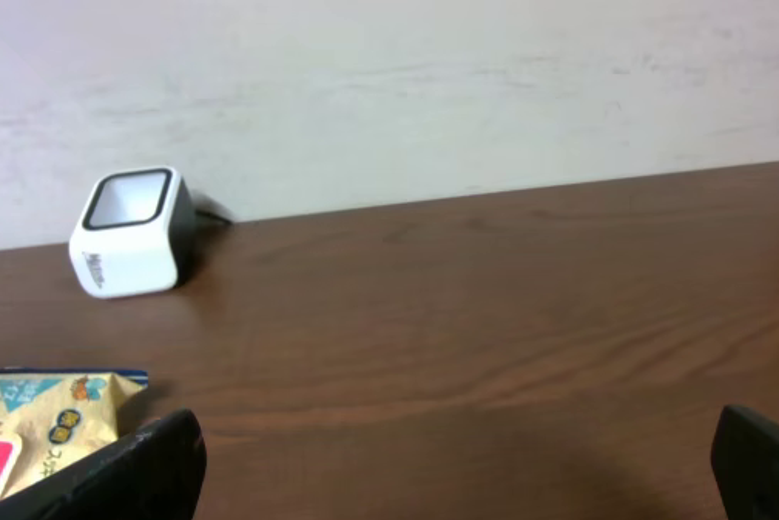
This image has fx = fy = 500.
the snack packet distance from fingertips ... 30.2 cm.
